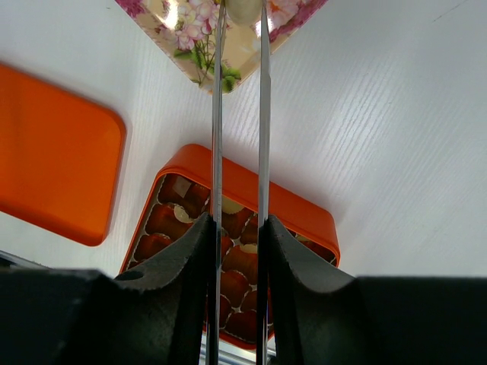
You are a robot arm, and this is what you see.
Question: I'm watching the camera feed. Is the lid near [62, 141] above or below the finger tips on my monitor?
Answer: above

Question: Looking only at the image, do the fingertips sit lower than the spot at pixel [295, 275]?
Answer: no

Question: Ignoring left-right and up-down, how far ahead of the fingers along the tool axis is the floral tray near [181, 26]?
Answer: 17.3 cm

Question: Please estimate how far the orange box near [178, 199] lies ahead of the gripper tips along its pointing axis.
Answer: 8.7 cm

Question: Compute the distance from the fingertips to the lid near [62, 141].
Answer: 26.3 cm

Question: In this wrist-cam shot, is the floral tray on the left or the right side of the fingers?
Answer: left

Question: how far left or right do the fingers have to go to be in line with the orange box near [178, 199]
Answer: left 6.1 cm

